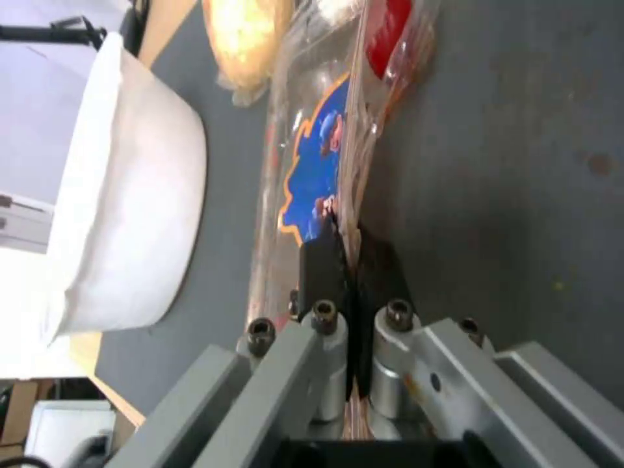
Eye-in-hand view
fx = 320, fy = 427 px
camera depth of the spot at x=547, y=75: 11.8 centimetres.
3D distance between the spot at x=305, y=120 and the spot at x=93, y=101: 32.5 centimetres.
farther target (the spot at x=133, y=123, the spot at x=305, y=120): The spot at x=133, y=123.
spatial distance the spot at x=293, y=118 to the spot at x=223, y=145: 14.3 centimetres.
the spot at x=93, y=101 depth from viewpoint: 36.1 centimetres.
